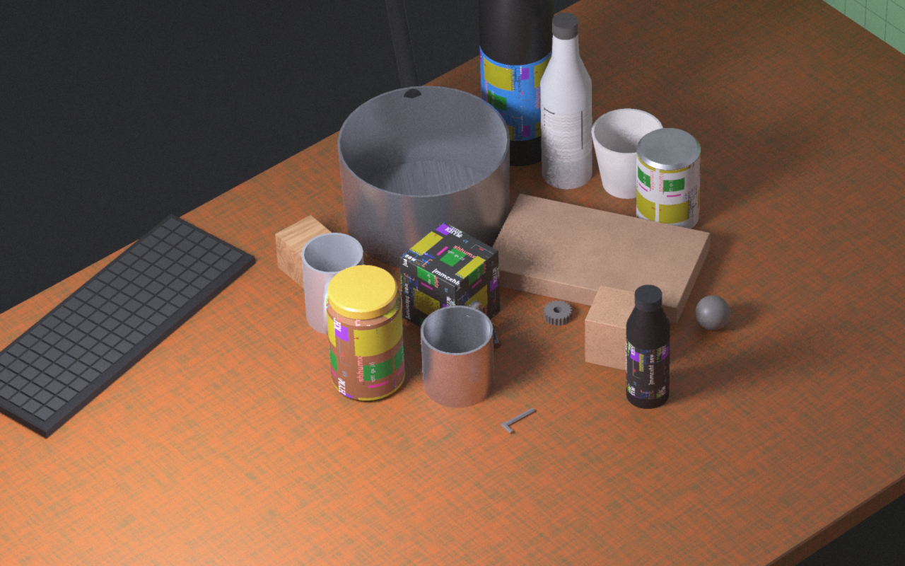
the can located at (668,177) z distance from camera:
4.17 m
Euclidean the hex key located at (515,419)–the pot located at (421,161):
0.46 m
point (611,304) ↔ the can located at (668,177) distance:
0.20 m
